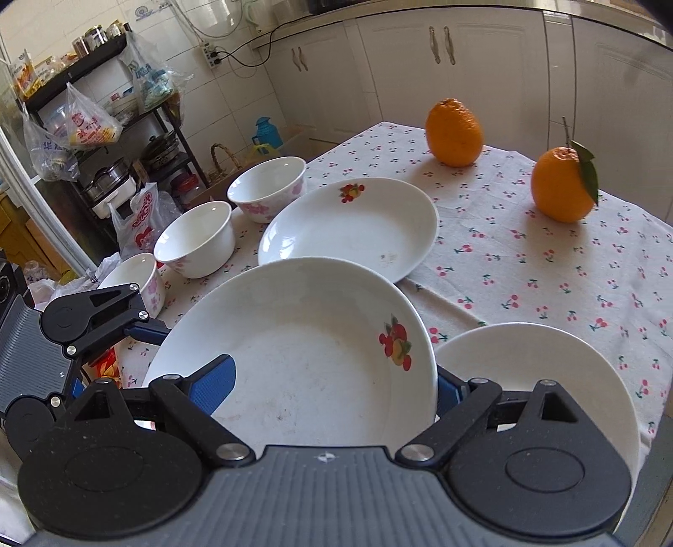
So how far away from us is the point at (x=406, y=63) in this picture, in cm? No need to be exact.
93 centimeters
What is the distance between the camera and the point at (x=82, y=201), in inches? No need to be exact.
43 inches
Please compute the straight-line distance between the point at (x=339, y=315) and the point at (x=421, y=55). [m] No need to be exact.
1.14 meters
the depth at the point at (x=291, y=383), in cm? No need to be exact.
16 centimeters
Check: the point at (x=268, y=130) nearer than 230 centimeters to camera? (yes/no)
yes
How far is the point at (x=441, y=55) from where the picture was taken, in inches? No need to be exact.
31 inches
